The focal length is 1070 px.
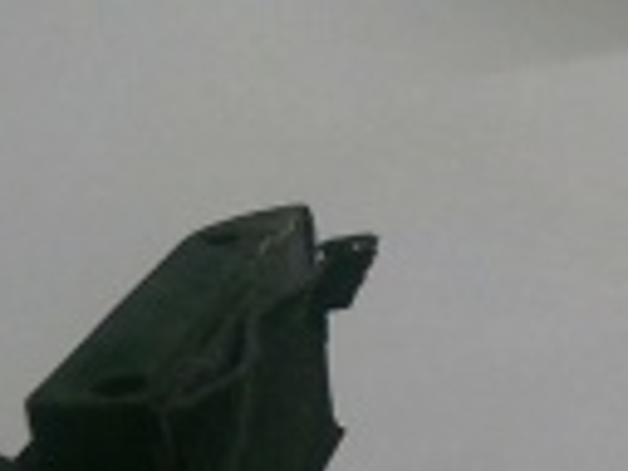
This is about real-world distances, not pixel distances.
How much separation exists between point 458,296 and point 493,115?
6.7cm

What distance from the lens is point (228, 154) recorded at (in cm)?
24.4

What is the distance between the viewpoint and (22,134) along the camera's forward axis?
0.251 metres

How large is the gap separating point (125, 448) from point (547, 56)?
22.2 centimetres

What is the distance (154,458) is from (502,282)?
13.9 centimetres

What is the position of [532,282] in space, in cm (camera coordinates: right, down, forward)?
(4.3, 0.9, 20.9)

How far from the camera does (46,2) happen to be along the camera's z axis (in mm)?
296

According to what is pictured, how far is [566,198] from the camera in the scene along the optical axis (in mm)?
230

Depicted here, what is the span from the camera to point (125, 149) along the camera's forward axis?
247 millimetres

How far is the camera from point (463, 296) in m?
0.206

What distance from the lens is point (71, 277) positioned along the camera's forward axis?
213 millimetres

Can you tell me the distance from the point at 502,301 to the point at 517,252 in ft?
0.051

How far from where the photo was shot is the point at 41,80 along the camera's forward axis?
0.267 metres

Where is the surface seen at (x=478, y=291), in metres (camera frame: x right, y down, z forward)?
(0.032, 0.011, 0.207)

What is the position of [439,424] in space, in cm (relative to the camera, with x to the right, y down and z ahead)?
(2.1, 3.2, 18.1)

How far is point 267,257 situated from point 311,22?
7.84 inches

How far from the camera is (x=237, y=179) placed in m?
0.238
